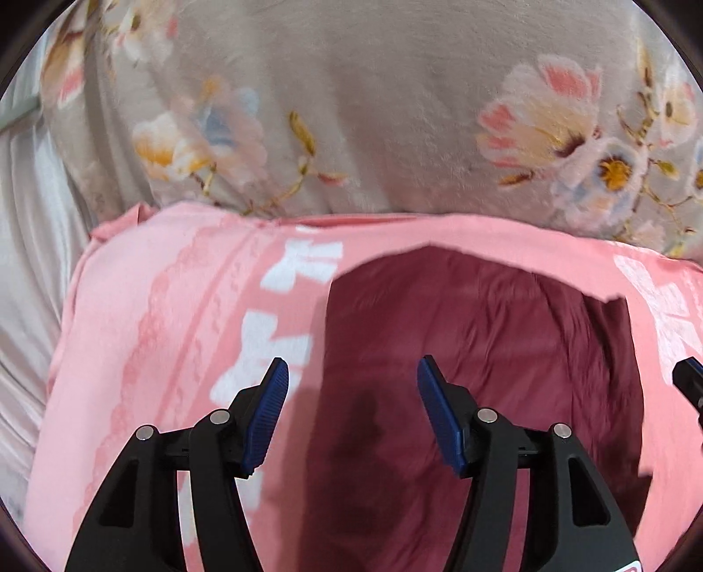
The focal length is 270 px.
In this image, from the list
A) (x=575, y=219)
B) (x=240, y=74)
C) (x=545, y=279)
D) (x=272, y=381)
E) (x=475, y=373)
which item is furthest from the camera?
(x=575, y=219)

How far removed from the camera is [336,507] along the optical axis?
0.400 feet

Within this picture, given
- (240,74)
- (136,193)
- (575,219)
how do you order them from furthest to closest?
(136,193) → (575,219) → (240,74)

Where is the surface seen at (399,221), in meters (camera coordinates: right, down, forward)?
(0.070, -0.111, 0.395)

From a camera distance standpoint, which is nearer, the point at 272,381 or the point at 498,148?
the point at 272,381

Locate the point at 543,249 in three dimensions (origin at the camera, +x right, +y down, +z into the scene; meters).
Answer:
(0.276, -0.067, 0.320)

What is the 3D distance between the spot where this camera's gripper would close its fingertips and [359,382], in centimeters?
4.7

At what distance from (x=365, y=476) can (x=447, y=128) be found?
1.118 ft

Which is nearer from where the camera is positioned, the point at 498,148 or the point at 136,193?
the point at 498,148

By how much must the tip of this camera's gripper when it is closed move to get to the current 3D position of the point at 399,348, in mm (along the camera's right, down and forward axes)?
(31, 0, 48)

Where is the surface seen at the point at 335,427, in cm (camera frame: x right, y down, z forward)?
(-1.1, 8.3, 15.8)

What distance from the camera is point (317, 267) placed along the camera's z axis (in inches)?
13.46

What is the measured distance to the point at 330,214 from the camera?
41.9cm

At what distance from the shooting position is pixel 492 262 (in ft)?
0.734

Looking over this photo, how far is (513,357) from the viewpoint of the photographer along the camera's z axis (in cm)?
16.1

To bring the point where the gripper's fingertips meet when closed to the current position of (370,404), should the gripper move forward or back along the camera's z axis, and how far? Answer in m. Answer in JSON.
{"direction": "forward", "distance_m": 0.029}

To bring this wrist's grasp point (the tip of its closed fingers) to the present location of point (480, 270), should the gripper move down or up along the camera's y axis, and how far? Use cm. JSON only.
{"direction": "up", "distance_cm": 5.7}

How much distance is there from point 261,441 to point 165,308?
27.7 centimetres

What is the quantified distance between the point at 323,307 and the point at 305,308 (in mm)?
21

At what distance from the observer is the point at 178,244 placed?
1.083 ft

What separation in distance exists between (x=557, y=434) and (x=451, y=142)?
320 millimetres

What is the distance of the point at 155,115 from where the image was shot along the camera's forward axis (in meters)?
0.264

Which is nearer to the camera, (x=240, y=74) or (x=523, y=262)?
(x=240, y=74)

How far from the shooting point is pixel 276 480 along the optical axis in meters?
0.182

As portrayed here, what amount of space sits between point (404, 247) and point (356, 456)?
0.272 metres

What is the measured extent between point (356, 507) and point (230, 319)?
242 mm

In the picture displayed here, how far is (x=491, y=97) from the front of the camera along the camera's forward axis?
21.0 centimetres
